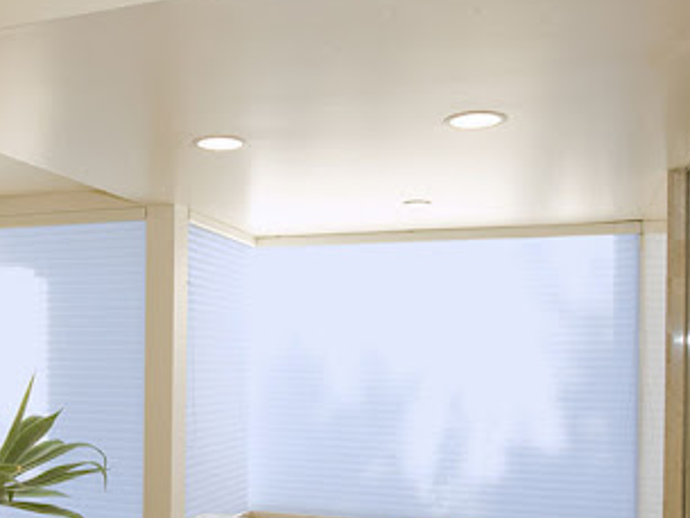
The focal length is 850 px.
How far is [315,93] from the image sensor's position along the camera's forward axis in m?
2.22

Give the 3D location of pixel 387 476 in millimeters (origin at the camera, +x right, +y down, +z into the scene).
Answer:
(215, 1099, 4262)

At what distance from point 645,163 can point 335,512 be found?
2.31 m

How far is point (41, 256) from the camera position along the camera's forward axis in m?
3.94

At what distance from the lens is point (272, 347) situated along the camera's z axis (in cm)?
455

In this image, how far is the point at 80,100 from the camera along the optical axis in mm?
2227

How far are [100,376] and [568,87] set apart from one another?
2.50 m

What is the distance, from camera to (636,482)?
3919 millimetres

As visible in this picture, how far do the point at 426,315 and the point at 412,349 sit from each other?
0.60 feet

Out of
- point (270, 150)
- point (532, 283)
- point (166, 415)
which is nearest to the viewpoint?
point (270, 150)

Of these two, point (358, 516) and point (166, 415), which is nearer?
point (166, 415)

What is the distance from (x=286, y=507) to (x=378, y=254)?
1.41m

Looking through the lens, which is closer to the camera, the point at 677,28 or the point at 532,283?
the point at 677,28

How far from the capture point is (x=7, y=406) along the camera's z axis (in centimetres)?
390

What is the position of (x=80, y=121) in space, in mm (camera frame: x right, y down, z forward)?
(-749, -387, 2406)

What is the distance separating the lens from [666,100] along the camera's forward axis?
91.7 inches

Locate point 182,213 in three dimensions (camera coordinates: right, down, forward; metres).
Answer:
(-0.72, -0.20, 3.76)

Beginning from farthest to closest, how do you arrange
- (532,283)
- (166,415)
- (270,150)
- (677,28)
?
(532,283)
(166,415)
(270,150)
(677,28)

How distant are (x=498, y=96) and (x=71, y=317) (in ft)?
7.89

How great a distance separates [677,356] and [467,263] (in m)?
1.34

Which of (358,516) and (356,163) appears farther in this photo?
(358,516)

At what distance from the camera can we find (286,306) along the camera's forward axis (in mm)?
4555

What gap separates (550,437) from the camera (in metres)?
4.06
